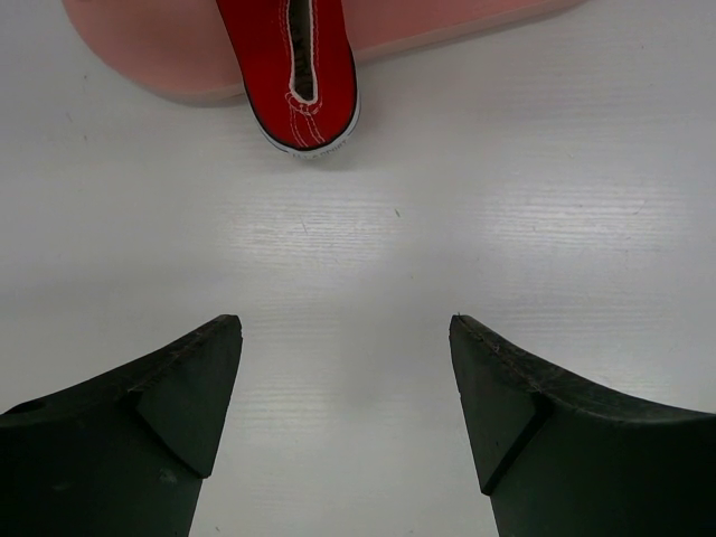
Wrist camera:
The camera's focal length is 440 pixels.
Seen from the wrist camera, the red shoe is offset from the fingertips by 27 mm left.
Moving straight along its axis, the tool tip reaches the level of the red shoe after 139 mm.
